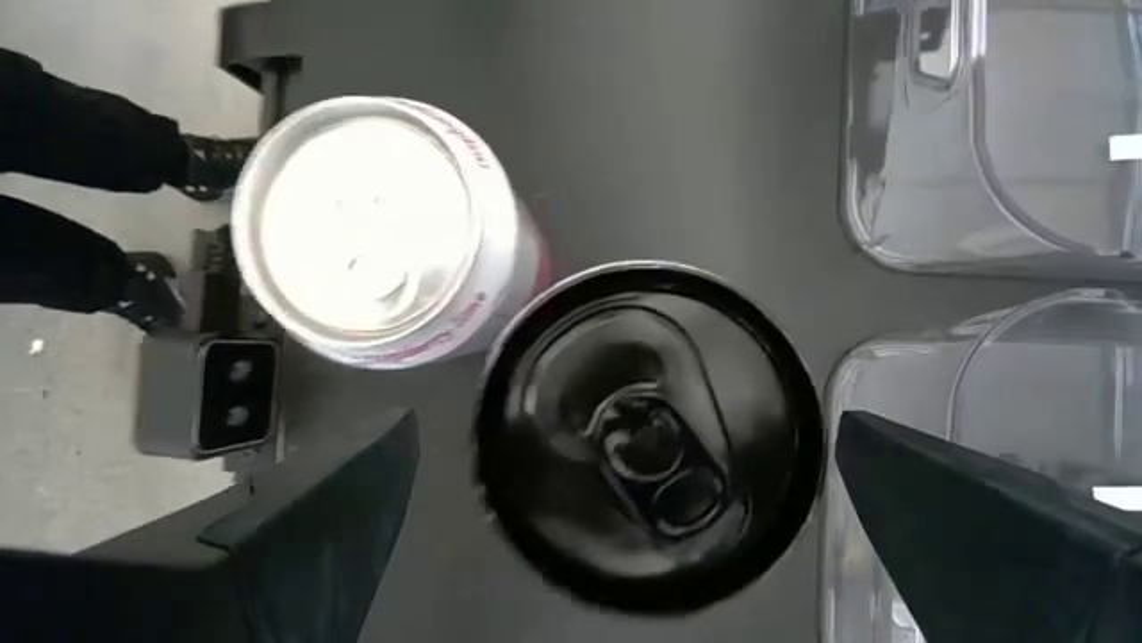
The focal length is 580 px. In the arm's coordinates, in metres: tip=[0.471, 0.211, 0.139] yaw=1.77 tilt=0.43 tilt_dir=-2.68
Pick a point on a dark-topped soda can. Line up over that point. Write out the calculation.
Dark-topped soda can: at (646, 438)
Spot straight below the gripper: (628, 421)
Error right in the picture ≈ 0.003 m
Error up in the picture ≈ -0.002 m
Picture right, in the arm's axes = (cos(yaw), sin(yaw)) = (cos(1.77), sin(1.77)) = (-0.198, 0.980)
Picture up, in the arm's axes = (-sin(yaw), cos(yaw)) = (-0.980, -0.198)
Move = error right × picture right + error up × picture up = 0.003 × (-0.198, 0.980) + (-0.002) × (-0.980, -0.198) = (0.001, 0.003) m
New position = tip + move = (0.471, 0.211) + (0.001, 0.003) = (0.472, 0.214) m
Length of the move = √(0.001² + 0.003²) = 0.003 m
Lined up before moving (within 0.02 m)? 0.003 < 0.02, so yes
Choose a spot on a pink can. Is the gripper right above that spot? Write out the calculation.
Pink can: at (364, 227)
Spot straight below the gripper: (628, 421)
Error right in the picture ≈ -0.063 m
Error up in the picture ≈ 0.043 m
Picture right, in the arm's axes = (cos(yaw), sin(yaw)) = (cos(1.77), sin(1.77)) = (-0.198, 0.980)
Picture up, in the arm's axes = (-sin(yaw), cos(yaw)) = (-0.980, -0.198)
Move = error right × picture right + error up × picture up = -0.063 × (-0.198, 0.980) + 0.043 × (-0.980, -0.198) = (-0.030, -0.070) m
New position = tip + move = (0.471, 0.211) + (-0.030, -0.070) = (0.441, 0.141) m
Length of the move = √((-0.030)² + (-0.070)²) = 0.076 m
Lined up (within 0.02 m)? 0.076 ≥ 0.02, so no
